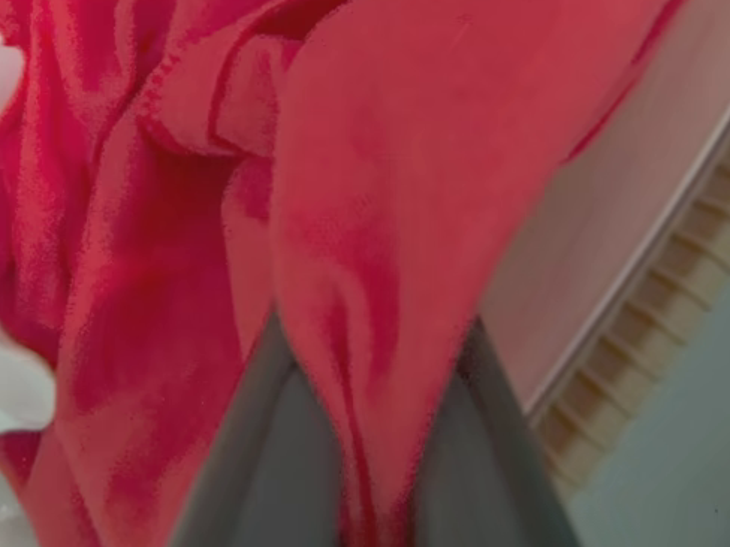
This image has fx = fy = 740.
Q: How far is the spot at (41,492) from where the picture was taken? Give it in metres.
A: 0.14
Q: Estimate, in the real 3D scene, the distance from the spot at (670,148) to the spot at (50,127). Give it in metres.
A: 0.11
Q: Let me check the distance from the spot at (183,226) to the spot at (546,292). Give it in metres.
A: 0.07
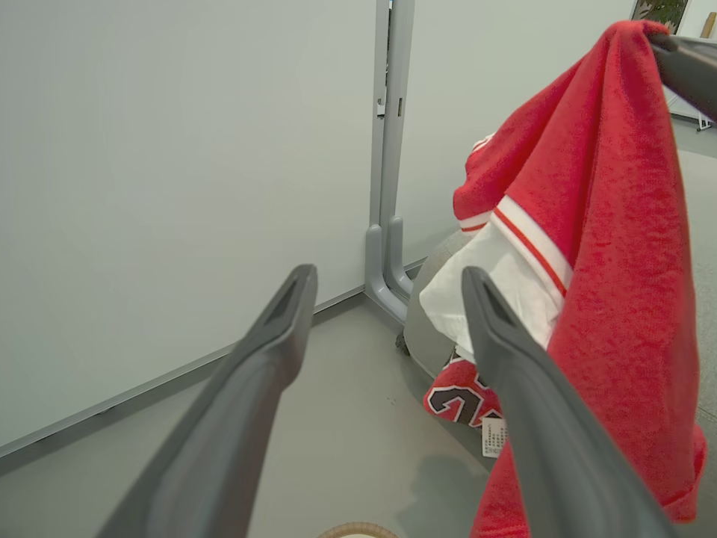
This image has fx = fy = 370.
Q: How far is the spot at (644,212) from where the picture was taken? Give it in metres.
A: 0.16
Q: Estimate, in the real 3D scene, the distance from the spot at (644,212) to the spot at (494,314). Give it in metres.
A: 0.13
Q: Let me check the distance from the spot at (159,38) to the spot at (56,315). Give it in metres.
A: 0.40
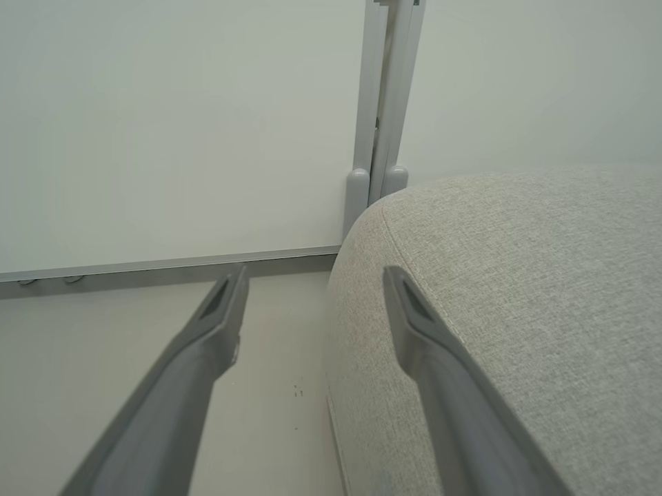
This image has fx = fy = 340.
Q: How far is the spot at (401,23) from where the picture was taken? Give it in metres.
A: 0.47
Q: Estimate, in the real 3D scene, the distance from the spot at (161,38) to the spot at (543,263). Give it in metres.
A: 0.49
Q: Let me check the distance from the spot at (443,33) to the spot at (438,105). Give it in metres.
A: 0.10
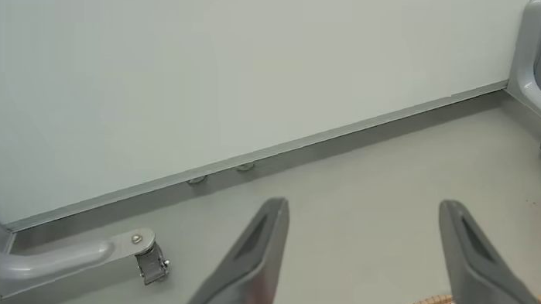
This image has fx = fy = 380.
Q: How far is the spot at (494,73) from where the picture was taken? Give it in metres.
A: 0.69
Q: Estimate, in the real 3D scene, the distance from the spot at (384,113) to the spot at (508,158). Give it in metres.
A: 0.25
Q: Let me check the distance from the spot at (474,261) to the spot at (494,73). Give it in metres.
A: 0.76
